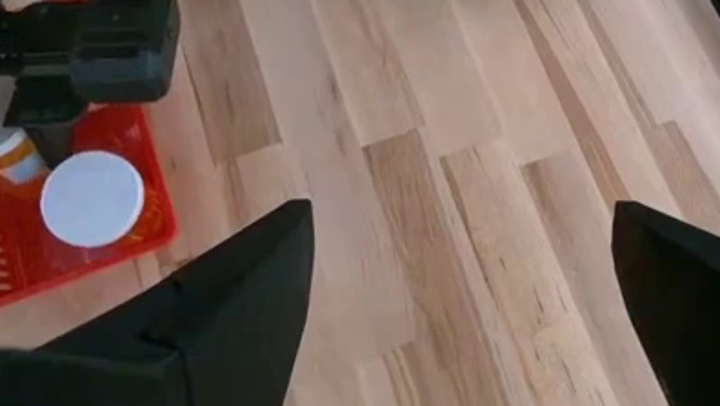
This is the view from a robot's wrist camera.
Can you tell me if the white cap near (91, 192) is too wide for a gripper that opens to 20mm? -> Yes
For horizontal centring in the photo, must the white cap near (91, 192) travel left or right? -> Right
